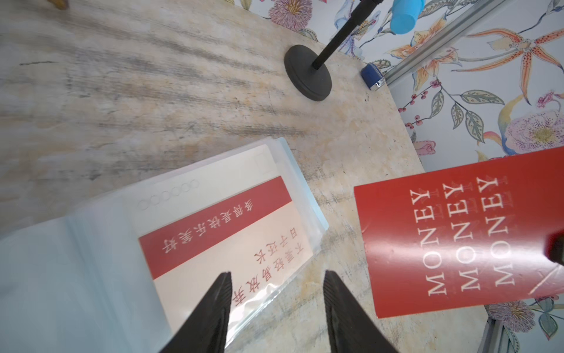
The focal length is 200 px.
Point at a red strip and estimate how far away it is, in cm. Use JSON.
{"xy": [269, 196], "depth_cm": 21.3}
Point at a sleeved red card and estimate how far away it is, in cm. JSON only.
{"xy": [459, 228], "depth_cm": 13.1}
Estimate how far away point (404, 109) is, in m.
0.68
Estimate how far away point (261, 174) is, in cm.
21.6
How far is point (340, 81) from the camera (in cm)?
47.2
